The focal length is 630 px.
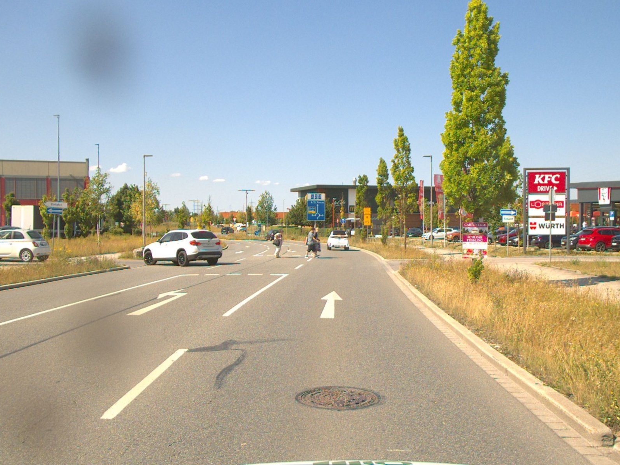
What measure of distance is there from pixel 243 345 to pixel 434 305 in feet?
15.8

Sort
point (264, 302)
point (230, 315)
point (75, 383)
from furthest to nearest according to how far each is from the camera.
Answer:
point (264, 302)
point (230, 315)
point (75, 383)

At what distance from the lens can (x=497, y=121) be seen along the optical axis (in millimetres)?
15443

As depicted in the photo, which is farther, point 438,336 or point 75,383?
point 438,336

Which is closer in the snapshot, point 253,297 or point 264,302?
point 264,302

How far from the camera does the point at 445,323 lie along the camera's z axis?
1021cm

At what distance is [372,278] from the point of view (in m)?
19.9

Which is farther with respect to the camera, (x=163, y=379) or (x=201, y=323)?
(x=201, y=323)

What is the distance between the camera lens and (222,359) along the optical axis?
24.4 ft

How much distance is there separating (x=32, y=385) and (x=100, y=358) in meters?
1.24

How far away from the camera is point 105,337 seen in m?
8.99

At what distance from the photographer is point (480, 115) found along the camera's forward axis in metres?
14.7

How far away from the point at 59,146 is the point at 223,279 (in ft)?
135

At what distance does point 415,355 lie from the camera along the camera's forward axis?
764 cm

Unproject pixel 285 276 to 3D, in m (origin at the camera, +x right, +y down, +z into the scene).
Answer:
(-0.81, 1.36, 20.39)

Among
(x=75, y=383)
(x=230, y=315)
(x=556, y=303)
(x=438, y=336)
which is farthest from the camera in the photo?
(x=230, y=315)

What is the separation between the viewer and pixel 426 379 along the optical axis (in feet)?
20.9

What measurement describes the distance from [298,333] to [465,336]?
2.42m

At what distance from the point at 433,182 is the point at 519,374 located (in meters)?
52.2

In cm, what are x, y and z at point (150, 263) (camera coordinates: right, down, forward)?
(-743, 136, 2935)

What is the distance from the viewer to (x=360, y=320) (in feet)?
34.7

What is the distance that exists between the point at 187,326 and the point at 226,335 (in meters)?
1.11

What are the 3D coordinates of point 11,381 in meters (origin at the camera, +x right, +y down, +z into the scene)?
(-3.02, 1.43, 6.43)
